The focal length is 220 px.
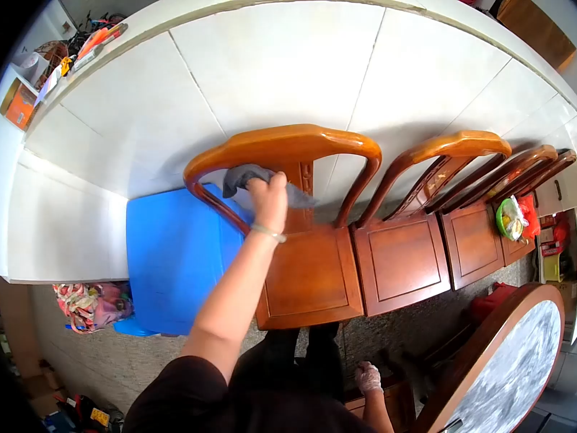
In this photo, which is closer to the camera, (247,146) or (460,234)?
(247,146)

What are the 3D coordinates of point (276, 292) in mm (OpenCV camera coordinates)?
(-49, 288, 809)

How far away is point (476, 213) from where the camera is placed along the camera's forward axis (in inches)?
31.70

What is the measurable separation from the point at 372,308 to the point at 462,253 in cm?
51.2

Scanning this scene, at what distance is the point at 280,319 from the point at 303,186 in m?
0.552

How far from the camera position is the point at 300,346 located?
3.781 ft

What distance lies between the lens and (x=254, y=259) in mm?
325

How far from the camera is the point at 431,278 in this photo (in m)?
0.765

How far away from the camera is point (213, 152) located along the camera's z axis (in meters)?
0.338

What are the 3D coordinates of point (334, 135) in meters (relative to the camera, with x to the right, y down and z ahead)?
(0.070, -0.127, 0.327)

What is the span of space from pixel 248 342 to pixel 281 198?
3.962 ft

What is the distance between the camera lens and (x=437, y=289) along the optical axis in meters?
0.760

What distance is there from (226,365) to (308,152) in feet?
1.188

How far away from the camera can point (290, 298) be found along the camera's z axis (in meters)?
0.793

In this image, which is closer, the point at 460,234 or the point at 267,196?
the point at 267,196

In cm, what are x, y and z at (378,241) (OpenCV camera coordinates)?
(35.9, 10.1, 83.0)

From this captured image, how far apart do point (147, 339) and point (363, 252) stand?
67.89 inches

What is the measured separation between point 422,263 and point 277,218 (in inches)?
29.70

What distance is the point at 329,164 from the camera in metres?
0.675

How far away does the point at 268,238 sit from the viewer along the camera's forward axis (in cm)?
33.4
